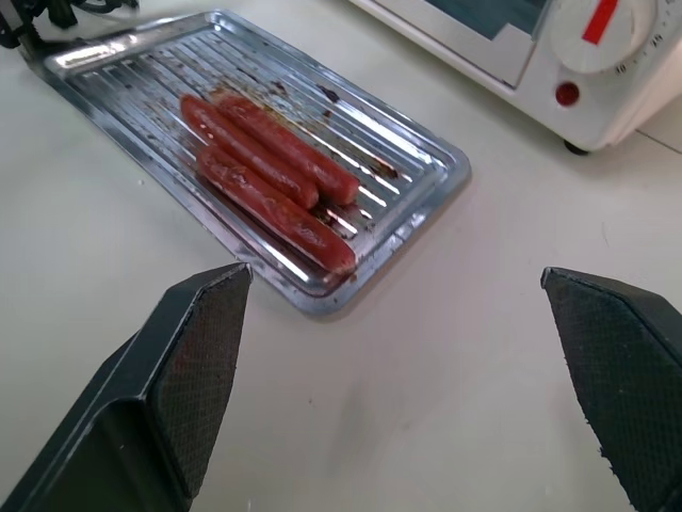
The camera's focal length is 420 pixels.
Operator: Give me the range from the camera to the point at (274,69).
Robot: Estimated at 29.5 cm.
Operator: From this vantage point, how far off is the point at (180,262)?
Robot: Its depth is about 19.2 cm.
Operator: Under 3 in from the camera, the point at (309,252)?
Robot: No.
